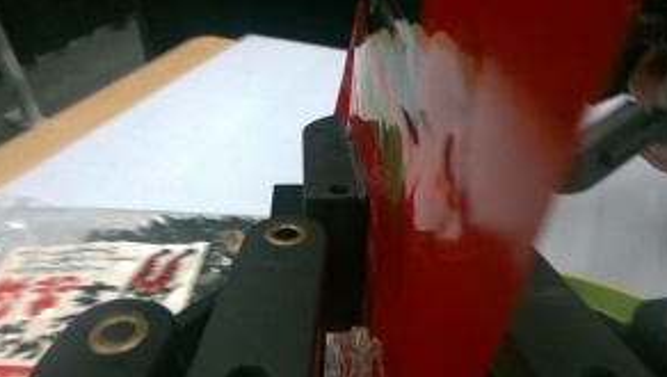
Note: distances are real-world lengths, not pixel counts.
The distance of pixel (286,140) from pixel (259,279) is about 0.353 metres.
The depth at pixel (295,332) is 0.059 metres.
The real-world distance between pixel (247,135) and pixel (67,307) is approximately 0.213 metres.
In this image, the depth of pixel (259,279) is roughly 0.068 metres.
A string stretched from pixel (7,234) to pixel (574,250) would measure 0.349 metres.
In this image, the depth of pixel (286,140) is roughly 0.416 metres.
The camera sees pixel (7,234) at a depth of 0.302 metres.
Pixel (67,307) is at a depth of 0.248 metres.
